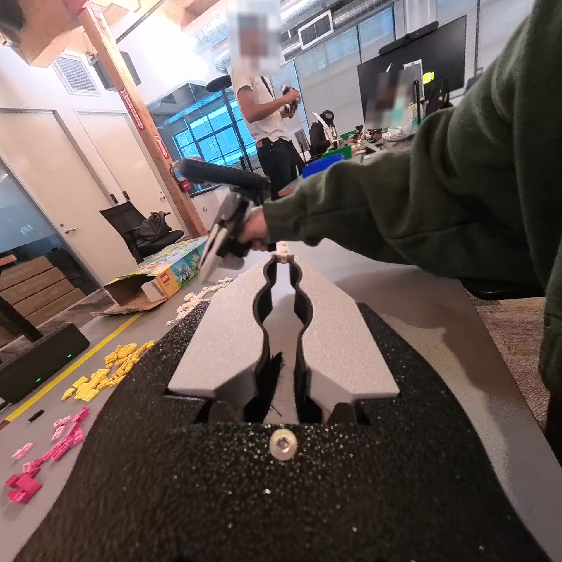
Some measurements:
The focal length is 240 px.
Distance of the point at <443, 210> from camera < 0.12 meters? (yes/no)
Answer: no
Distance of the point at <59, 172> from camera < 7 meters? (yes/no)
Answer: yes
Distance of the point at <186, 359> from camera < 0.1 meters? (yes/no)
Answer: yes
Distance of the point at <309, 407> from camera < 0.14 meters? (yes/no)
Answer: no
Distance of the point at <471, 163> from camera < 0.4 meters? (yes/no)
Answer: yes
Distance of the point at <171, 353> from camera < 0.03 meters? (yes/no)
Answer: no
Need depth of the point at <557, 361> from the camera. Report lengths in m. Number only.
Answer: 0.146
What distance separates the point at <557, 361> from the point at <186, 359> (m)? Number only.
Answer: 0.215
